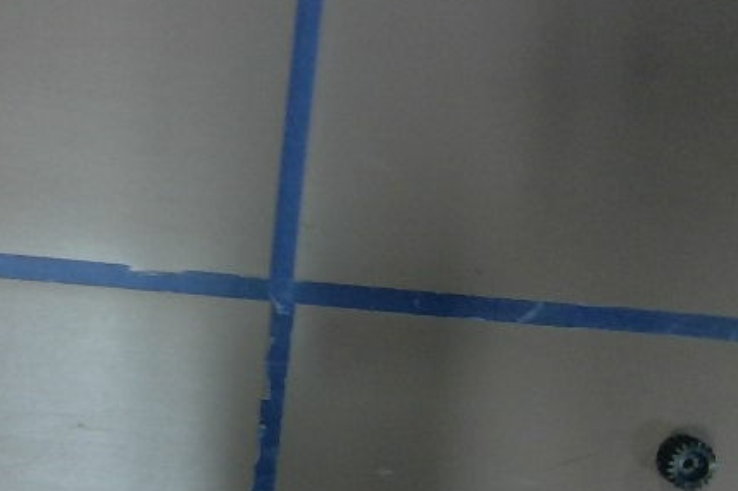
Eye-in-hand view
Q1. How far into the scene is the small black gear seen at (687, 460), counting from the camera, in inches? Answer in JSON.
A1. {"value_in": 13.3}

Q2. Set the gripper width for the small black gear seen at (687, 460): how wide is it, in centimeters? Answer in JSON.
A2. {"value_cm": 2.4}

